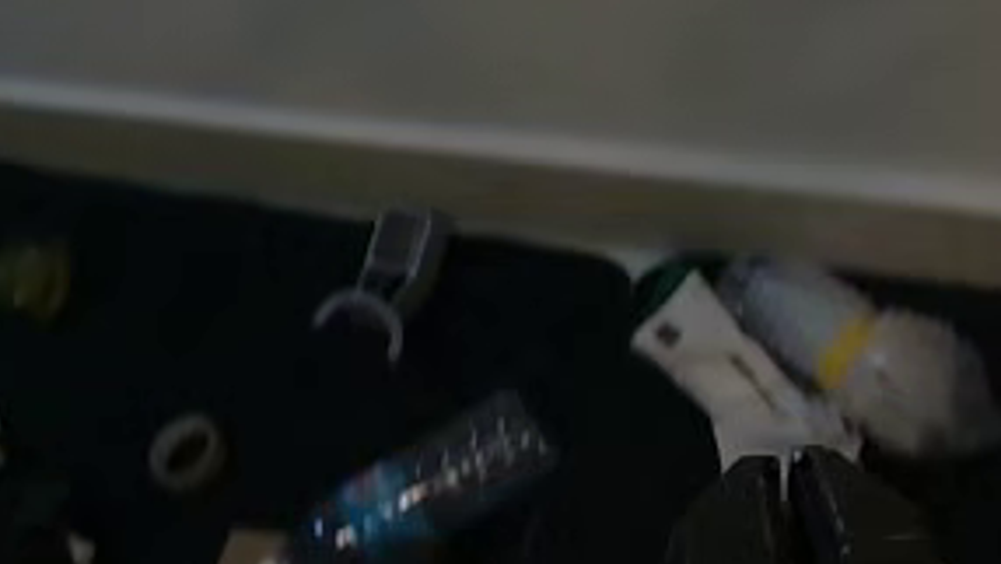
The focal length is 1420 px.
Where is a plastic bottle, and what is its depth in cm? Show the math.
Location: (488, 453)
Edges: (375, 464), (418, 540)
Span in the image = sqrt((418 - 375)**2 + (540 - 464)**2) = 87 px
True span ~ 5.1 cm
Distance from the camera = focal length * true span / span in the image = 1420 * 5.1 / 87 = 83.2 cm
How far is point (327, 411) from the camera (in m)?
0.865
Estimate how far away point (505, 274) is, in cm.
89.2
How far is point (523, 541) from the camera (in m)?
0.793
